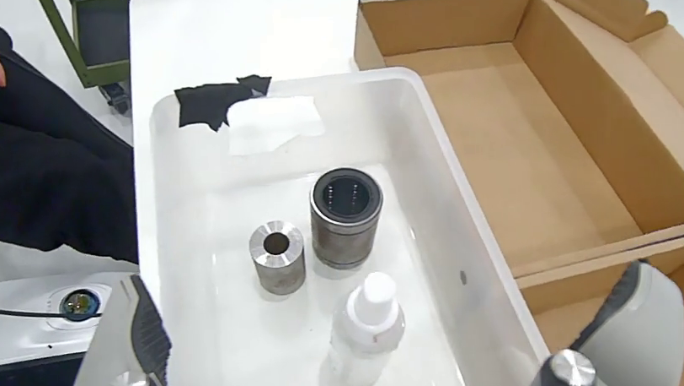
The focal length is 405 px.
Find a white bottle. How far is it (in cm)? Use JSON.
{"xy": [365, 334], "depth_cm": 19.5}
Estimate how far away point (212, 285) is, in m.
0.312
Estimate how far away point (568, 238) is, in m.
0.362
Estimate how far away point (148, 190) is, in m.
0.248
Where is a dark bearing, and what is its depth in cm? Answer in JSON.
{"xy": [344, 219], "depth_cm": 27.1}
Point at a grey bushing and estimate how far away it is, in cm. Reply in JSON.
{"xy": [276, 254], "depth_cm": 29.3}
